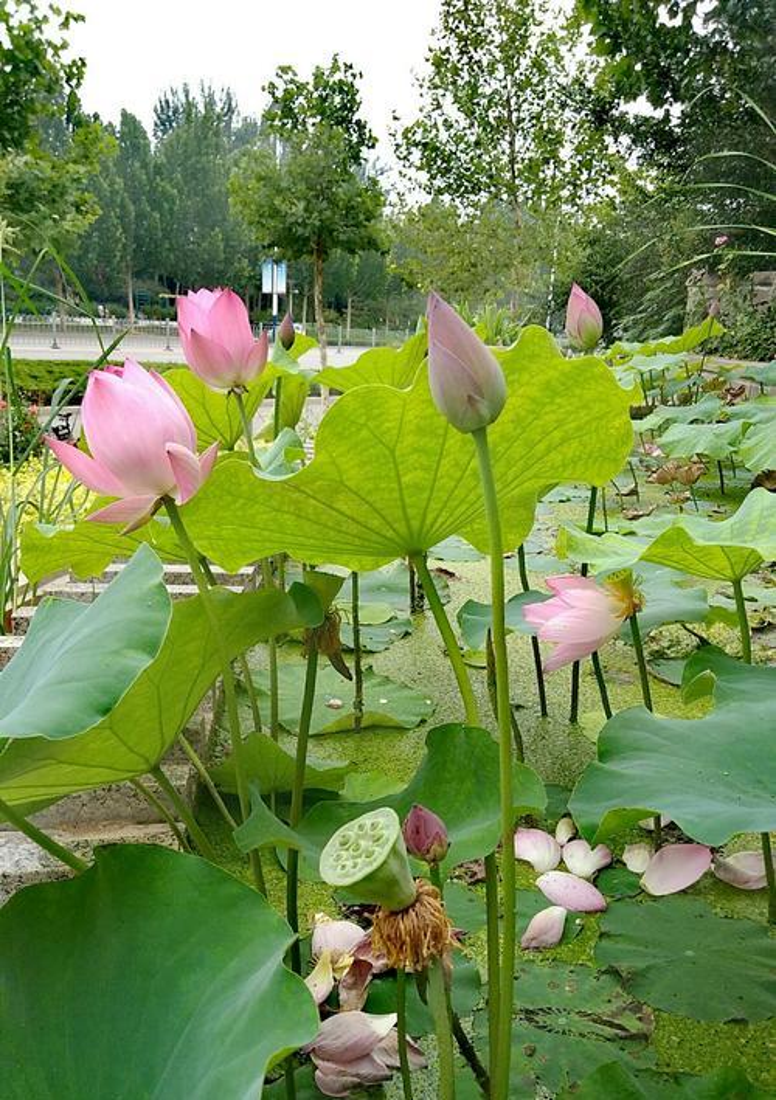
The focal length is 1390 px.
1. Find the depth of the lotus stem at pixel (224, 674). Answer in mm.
1177 millimeters
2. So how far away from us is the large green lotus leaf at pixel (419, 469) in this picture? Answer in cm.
127.6 centimeters
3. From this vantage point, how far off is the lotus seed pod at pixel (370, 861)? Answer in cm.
89.4 centimeters
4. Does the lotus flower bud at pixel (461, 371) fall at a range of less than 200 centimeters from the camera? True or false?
true
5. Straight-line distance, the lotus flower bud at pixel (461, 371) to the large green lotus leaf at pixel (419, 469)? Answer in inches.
11.4 inches
